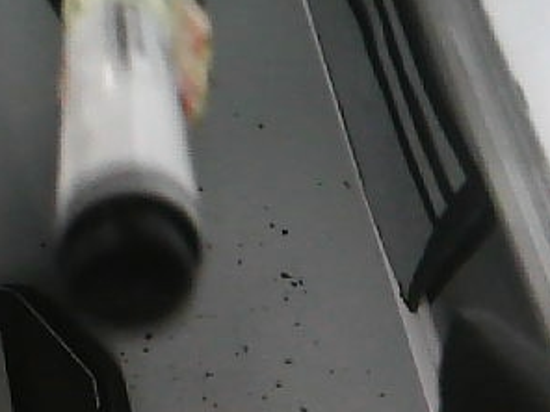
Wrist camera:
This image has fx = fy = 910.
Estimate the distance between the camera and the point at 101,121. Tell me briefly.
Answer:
It's about 0.100 m away.
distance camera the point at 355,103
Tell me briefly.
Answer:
Its depth is about 0.605 m.
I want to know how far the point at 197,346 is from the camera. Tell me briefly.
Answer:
Estimated at 1.095 m.
